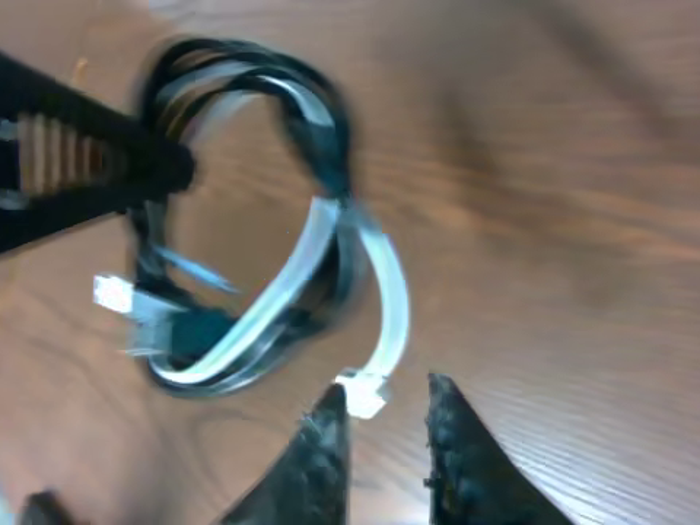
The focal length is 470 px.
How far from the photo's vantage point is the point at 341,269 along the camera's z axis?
0.472 ft

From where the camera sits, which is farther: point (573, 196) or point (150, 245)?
point (573, 196)

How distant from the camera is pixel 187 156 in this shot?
0.630ft

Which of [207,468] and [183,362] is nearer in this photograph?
[183,362]

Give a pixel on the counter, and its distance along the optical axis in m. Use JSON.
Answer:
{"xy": [645, 219], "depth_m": 0.248}

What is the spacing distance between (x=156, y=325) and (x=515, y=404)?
0.658ft

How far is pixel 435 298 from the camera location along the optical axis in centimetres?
31.8

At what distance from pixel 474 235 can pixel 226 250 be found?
0.859 feet

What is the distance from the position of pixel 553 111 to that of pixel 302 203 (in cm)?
21.8

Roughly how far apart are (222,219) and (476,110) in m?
0.278

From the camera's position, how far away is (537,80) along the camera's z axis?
307mm

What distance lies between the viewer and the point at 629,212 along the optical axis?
254mm

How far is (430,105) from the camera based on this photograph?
14.05 inches

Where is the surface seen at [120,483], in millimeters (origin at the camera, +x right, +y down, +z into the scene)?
(-234, 226, 496)

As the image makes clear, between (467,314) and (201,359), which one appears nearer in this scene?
(201,359)

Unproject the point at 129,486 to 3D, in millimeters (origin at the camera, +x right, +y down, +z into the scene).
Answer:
(-221, 225, 486)

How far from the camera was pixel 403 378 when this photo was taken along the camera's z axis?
0.319m

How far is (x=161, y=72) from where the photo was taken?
18.5 centimetres
